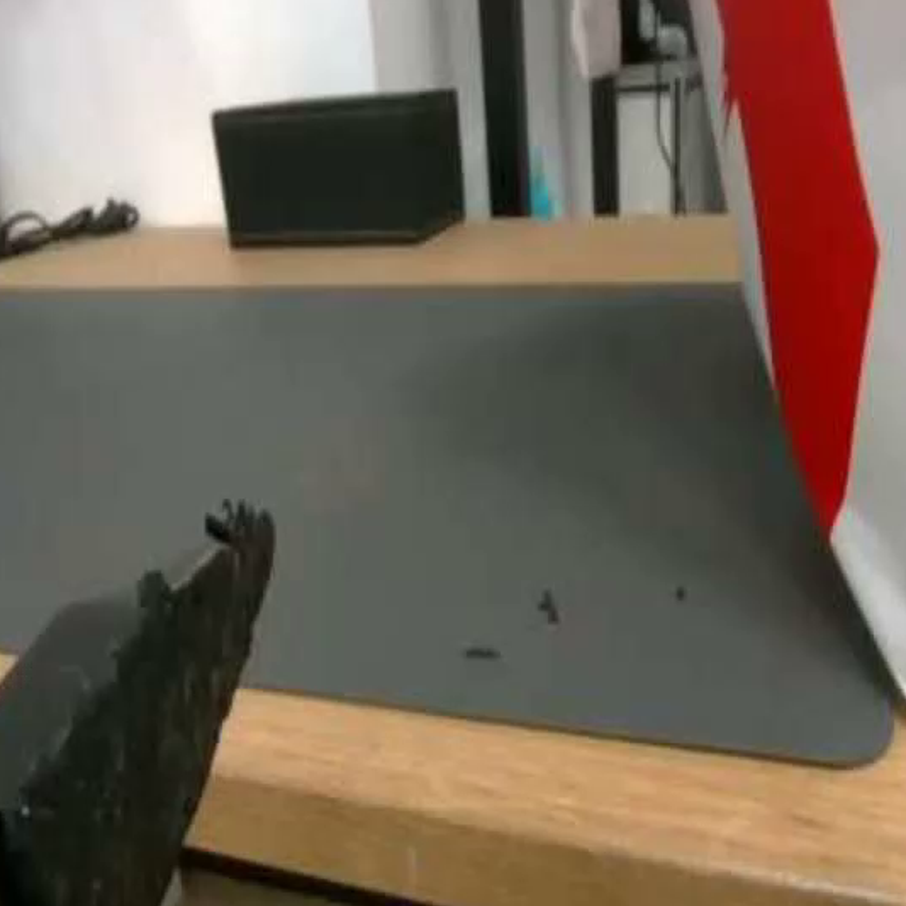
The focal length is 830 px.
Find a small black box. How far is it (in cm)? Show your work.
Pixel: (363, 168)
Edges: (220, 182), (461, 163)
Size in the image = √((461 - 220)² + (182 - 163)²) = 242 px
True size ≈ 23.0 cm
Depth = focal length × true size / size in the image = 830 × 23.0 / 242 = 78.9 cm
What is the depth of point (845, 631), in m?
0.268
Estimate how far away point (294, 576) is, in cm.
31.9
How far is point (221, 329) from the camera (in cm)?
58.1
